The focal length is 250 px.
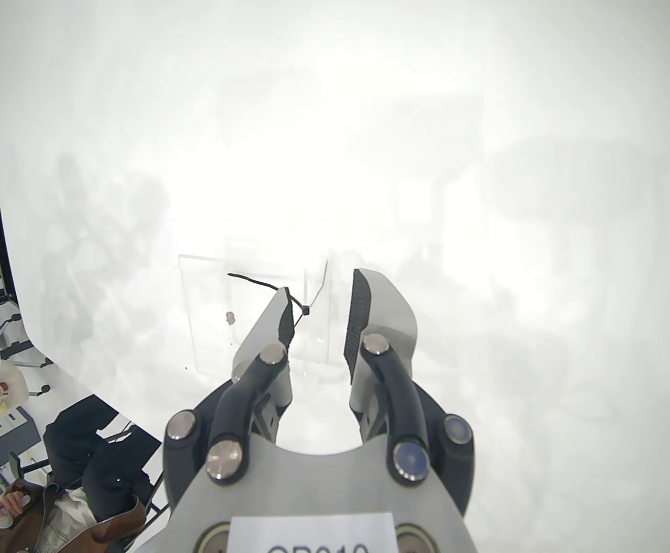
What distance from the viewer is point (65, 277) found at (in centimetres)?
28.6

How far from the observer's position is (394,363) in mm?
77

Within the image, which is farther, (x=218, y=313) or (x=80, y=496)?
(x=80, y=496)

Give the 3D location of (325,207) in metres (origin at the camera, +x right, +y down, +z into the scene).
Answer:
(-0.002, -0.043, 0.165)

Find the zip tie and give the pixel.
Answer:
[263,284]

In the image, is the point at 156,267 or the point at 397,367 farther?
the point at 156,267

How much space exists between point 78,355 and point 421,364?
432 mm

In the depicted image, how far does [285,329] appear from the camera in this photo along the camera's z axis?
10.3 centimetres

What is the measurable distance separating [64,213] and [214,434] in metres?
0.347

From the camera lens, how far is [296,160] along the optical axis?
0.533 feet

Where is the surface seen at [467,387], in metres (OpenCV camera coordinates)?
(0.093, 0.076, 0.164)

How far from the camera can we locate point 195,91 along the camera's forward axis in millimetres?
173

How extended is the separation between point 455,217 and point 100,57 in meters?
0.317

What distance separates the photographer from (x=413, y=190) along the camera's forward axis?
0.473 feet

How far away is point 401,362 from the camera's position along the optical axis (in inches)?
3.16

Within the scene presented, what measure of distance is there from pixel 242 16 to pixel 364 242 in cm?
16.7

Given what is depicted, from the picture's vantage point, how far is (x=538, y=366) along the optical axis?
0.145 meters

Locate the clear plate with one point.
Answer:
(209,313)

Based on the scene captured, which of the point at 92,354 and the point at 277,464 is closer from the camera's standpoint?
the point at 277,464
